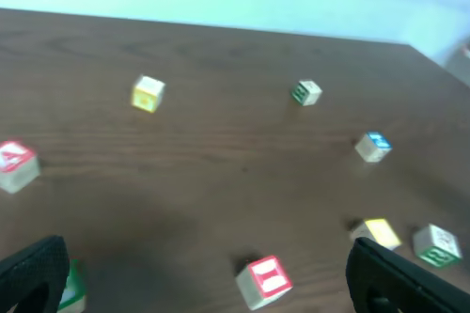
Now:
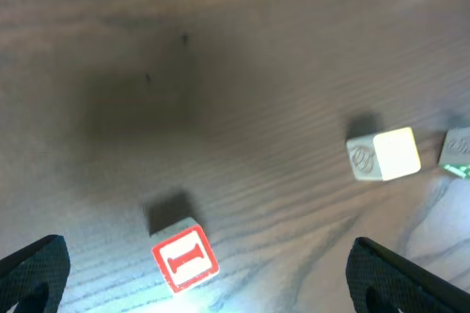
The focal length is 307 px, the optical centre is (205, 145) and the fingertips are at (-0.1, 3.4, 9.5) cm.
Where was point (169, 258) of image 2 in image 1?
[258, 274]
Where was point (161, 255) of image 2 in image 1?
[253, 271]
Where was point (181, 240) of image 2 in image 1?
[265, 263]
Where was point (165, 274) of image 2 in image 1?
[257, 285]
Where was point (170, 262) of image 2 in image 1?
[259, 276]
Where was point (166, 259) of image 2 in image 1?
[256, 274]
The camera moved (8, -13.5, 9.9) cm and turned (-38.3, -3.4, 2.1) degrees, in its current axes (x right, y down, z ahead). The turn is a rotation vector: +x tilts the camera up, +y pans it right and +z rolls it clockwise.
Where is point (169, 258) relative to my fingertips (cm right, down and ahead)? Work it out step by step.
Match in image 1: (258, 274)
Lens distortion: small
Without the rotation = (258, 274) rotated by (38.3, 3.4, -2.1) degrees = (276, 58)
Disparity in y = 58 - 258 = -200 px
Pixels from centre = 58 - 145 = -87 px
Depth = (focal length * move down - pixels from centre * move ahead) / disparity = (307 * (-13.5) - (-87) * 9.9) / (-200) = (-4144.5 - (-861.3)) / (-200) = -3283.2 / (-200) = 16.4 cm
Right of the camera = (x - centre x) * depth / focal length = (169 - 205) * 16.4 / 307 = -1.9 cm
Down from the camera = (y - centre y) * depth / focal length = (258 - 145) * 16.4 / 307 = 6.0 cm
Offset = (right, down, depth) - fingertips = (-1.9, 6.0, 16.4) - (-0.1, 3.4, 9.5) = (-1.8, 2.6, 6.9) cm
Would the fingertips close on that exact spot? no
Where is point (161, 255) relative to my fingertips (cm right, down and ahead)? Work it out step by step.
Match in image 1: (253, 271)
Lens distortion: small
Without the rotation = (253, 271) rotated by (38.3, 3.4, -2.1) degrees = (271, 55)
Disparity in y = 55 - 255 = -200 px
Pixels from centre = 55 - 145 = -90 px
Depth = (focal length * move down - pixels from centre * move ahead) / disparity = (307 * (-13.5) - (-90) * 9.9) / (-200) = (-4144.5 - (-891)) / (-200) = -3253.5 / (-200) = 16.3 cm
Right of the camera = (x - centre x) * depth / focal length = (161 - 205) * 16.3 / 307 = -2.3 cm
Down from the camera = (y - centre y) * depth / focal length = (255 - 145) * 16.3 / 307 = 5.8 cm
Offset = (right, down, depth) - fingertips = (-2.3, 5.8, 16.3) - (-0.1, 3.4, 9.5) = (-2.2, 2.4, 6.8) cm
Would the fingertips close on that exact spot? no
